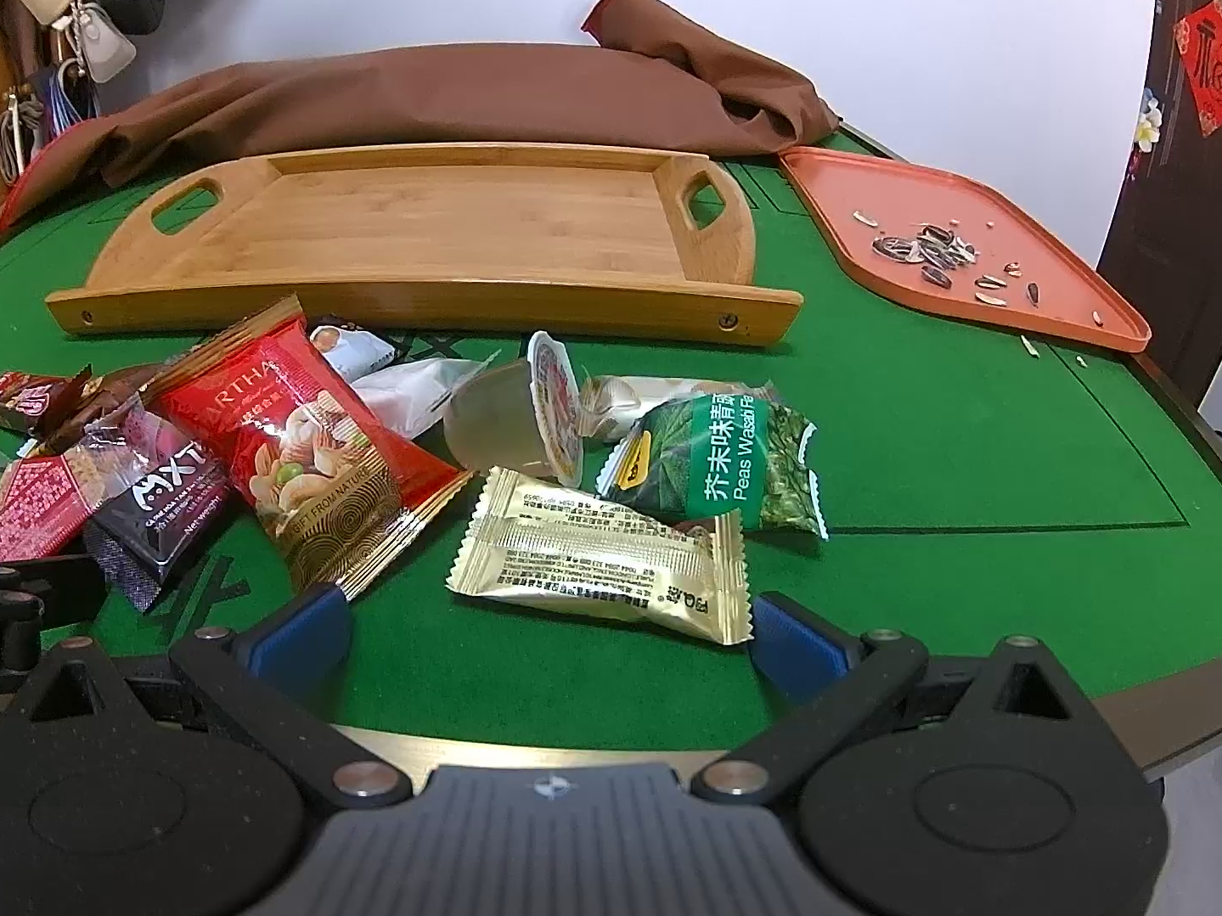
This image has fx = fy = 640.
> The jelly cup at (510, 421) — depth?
~18.0 centimeters.
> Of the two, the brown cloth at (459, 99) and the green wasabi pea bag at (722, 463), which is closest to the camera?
The green wasabi pea bag.
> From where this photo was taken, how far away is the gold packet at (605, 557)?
~16.1 centimeters.
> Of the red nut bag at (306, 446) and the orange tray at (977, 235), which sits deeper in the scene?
The orange tray.
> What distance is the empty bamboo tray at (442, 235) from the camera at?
~33.7 centimeters.
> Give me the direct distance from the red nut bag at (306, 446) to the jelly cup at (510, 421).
~5.8 centimeters.
